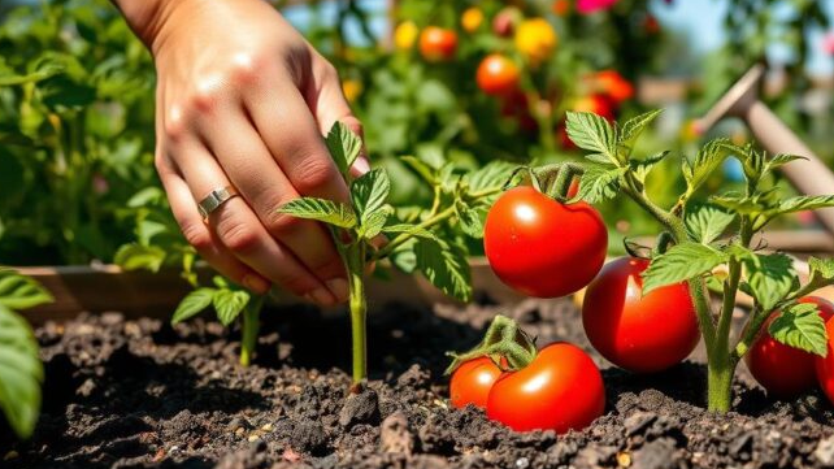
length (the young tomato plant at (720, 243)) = 18 centimetres
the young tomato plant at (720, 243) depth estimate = 66 centimetres
